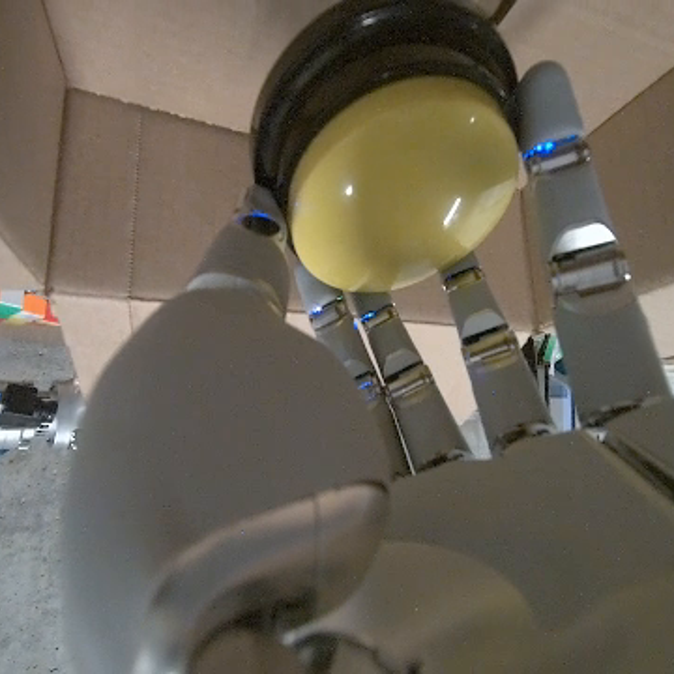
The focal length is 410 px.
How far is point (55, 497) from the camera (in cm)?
72.7
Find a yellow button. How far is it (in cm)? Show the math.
Position in the image: (403, 184)
Endpoints: (292, 240), (508, 127)
Apparent size = √((508 - 292)² + (240 - 127)²) = 244 px
Real size ≈ 6.3 cm
Distance = focal length × real size / apparent size = 410 × 6.3 / 244 = 10.6 cm
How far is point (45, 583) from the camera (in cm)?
70.3
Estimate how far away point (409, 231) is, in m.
0.12
